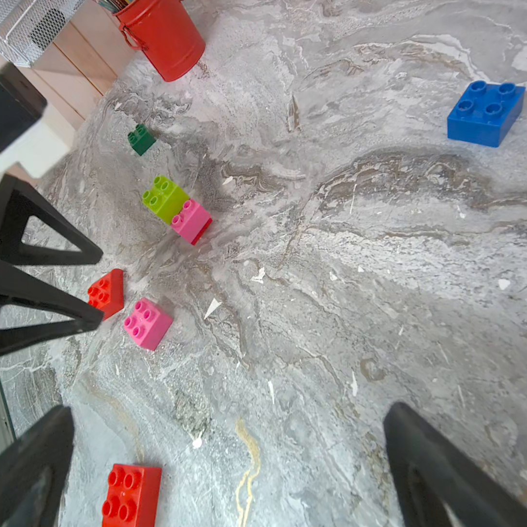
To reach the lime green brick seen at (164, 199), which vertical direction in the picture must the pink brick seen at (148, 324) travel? up
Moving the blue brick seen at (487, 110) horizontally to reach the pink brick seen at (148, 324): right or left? left
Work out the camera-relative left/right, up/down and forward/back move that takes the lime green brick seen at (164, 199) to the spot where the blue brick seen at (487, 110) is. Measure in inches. 9.1 inches to the right, 1.8 inches up, 3.3 inches back
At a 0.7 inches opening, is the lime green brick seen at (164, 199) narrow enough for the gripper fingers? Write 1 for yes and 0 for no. 0
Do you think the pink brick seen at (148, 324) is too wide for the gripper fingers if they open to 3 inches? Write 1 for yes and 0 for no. 0
